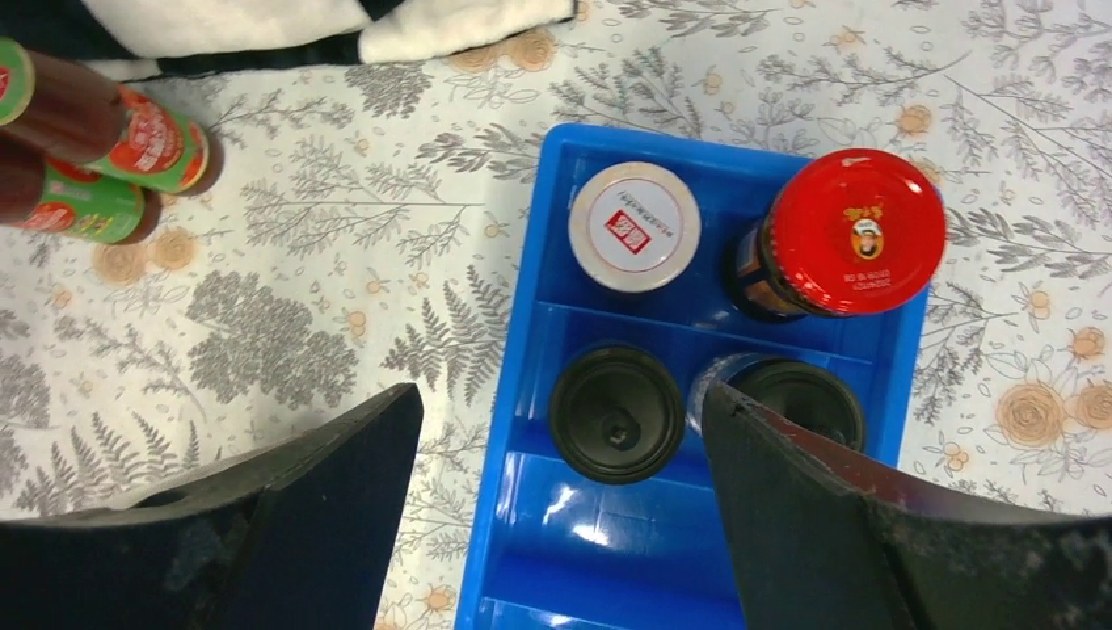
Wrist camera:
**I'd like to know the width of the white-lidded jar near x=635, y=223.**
2.4 in.

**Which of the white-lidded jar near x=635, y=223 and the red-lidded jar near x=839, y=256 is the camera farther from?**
The white-lidded jar.

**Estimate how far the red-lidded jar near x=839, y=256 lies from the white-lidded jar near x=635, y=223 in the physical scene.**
3.5 in.

